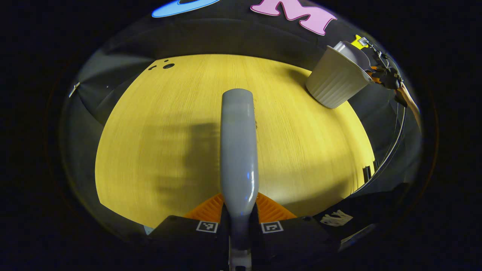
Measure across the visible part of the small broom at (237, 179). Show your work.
Physical size: about 3.6 cm
Edge pixels: (220, 180), (258, 179)
Size in pixels = sqrt((258 - 220)^2 + (180 - 179)^2) = 38 px
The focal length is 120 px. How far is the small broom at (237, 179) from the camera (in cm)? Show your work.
Depth = focal length * physical size / size in pixels = 120 * 3.6 / 38 = 11.4 cm
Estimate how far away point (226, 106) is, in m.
0.132
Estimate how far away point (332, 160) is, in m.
0.277
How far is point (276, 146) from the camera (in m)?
0.272
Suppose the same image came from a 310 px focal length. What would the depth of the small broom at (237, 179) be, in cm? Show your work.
Depth = focal length * physical size / size in pixels = 310 * 3.6 / 38 = 29.4 cm
